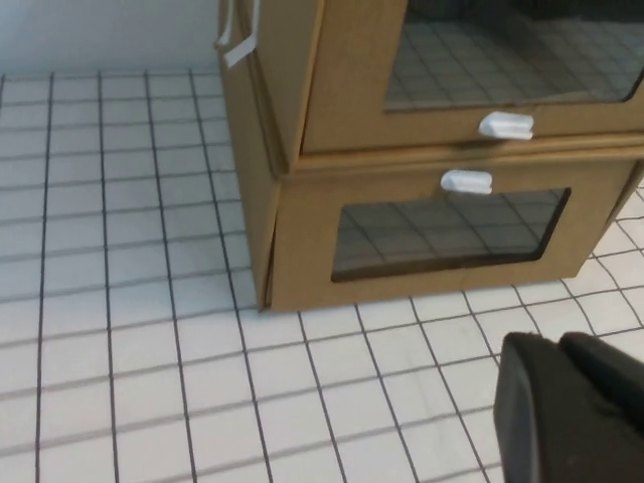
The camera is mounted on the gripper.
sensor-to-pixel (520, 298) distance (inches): 19.8
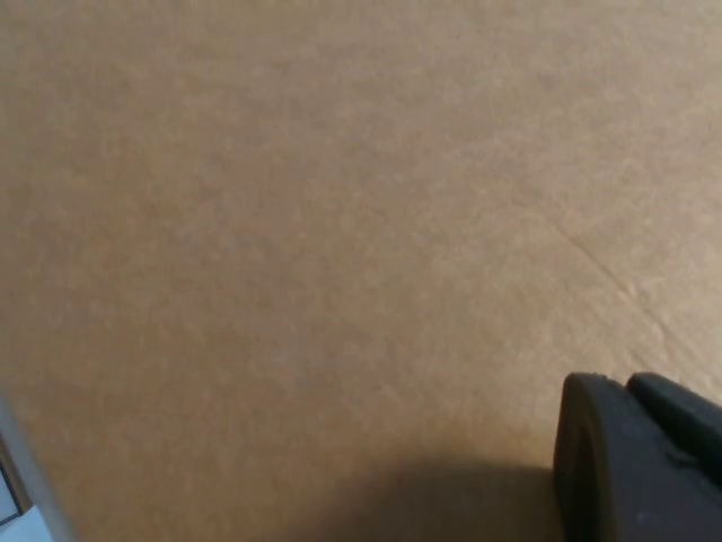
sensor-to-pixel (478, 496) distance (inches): 5.3
